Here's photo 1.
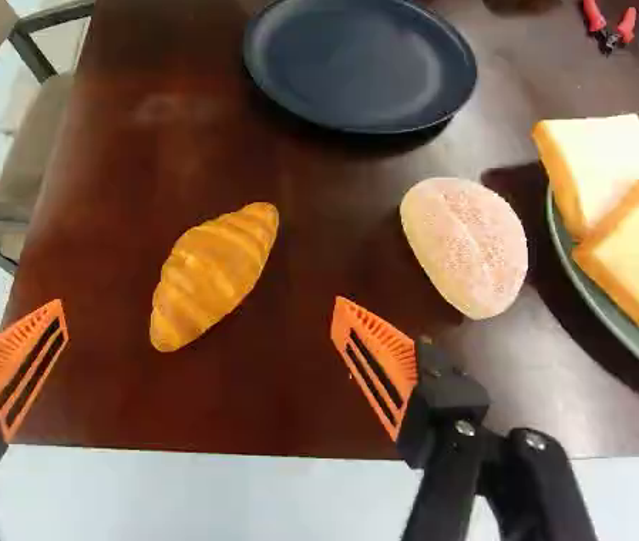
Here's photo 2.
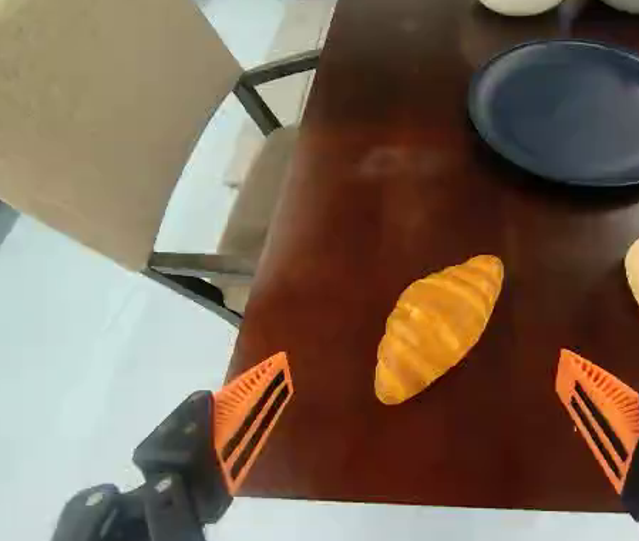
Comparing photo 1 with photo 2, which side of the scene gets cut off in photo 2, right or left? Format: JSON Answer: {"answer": "right"}
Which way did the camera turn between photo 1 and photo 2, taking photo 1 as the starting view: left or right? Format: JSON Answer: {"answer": "left"}
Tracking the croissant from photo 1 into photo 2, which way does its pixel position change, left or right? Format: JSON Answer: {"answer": "right"}
